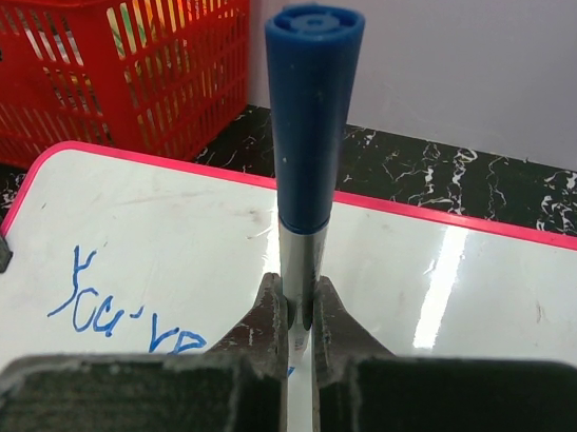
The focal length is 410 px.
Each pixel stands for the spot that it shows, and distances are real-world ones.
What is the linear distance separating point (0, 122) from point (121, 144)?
0.169 m

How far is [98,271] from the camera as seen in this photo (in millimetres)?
238

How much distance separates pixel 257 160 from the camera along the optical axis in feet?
1.809

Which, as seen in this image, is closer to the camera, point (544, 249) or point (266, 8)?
point (544, 249)

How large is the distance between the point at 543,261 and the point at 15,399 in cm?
19.2

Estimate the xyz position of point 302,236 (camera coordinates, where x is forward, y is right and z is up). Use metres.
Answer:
(0.086, 0.003, -0.004)

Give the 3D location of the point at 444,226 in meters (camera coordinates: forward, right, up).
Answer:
(0.189, 0.073, -0.005)

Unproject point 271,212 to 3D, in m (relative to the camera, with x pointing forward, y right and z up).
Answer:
(0.219, -0.009, 0.002)

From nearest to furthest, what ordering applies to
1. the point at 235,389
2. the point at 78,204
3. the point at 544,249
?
the point at 235,389 → the point at 544,249 → the point at 78,204

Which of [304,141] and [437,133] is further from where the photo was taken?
[437,133]

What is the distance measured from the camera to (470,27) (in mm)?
475

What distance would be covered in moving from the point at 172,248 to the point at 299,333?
11.7 centimetres

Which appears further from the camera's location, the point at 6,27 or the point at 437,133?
the point at 437,133

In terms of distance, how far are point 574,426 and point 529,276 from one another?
6.52 inches

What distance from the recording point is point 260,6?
0.573 m

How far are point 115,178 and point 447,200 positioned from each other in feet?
1.195

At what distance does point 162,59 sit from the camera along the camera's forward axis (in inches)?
16.74

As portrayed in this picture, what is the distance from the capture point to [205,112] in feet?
1.776

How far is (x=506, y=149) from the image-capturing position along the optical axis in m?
0.536

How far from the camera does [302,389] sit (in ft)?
0.624

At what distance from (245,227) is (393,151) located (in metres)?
0.390

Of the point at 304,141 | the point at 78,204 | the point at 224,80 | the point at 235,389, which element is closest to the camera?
the point at 235,389

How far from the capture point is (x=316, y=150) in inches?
2.52
